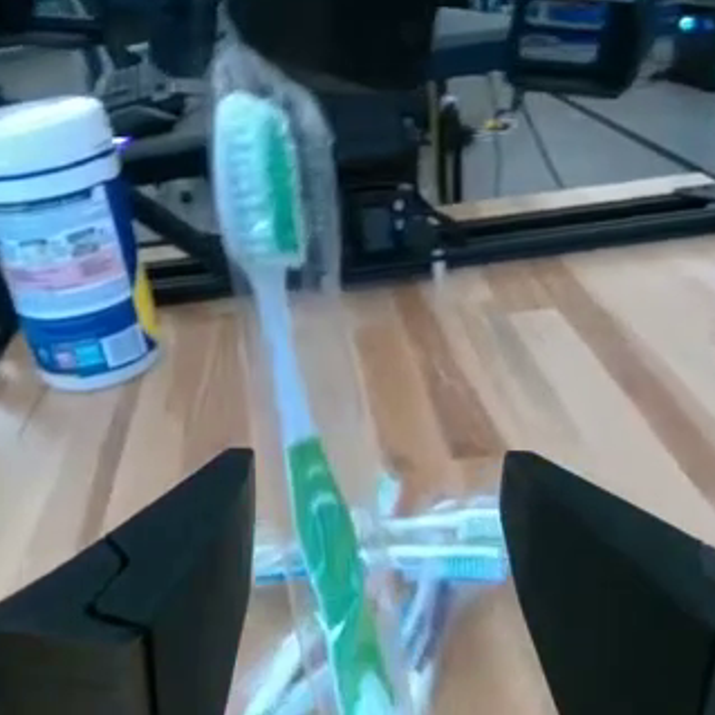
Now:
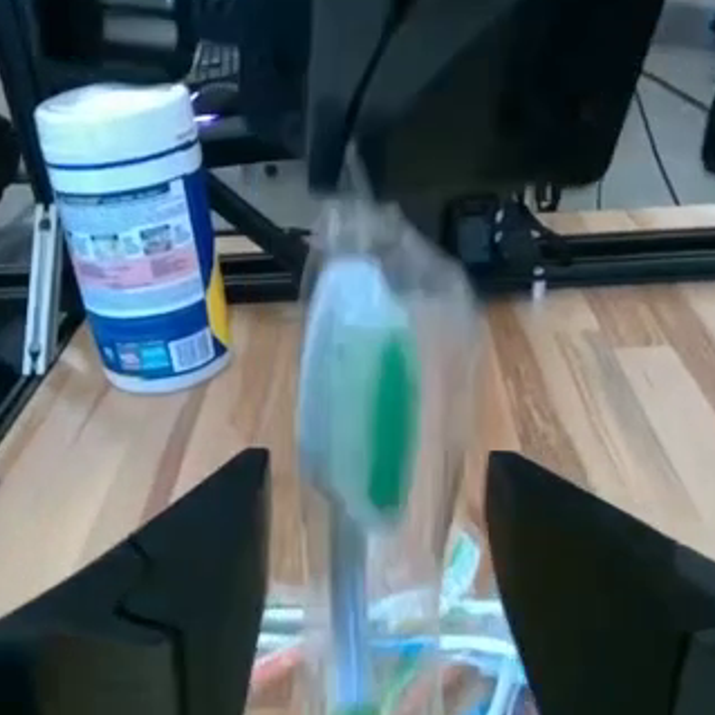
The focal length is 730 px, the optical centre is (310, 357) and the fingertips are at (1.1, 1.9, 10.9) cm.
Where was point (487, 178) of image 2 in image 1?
[335, 73]
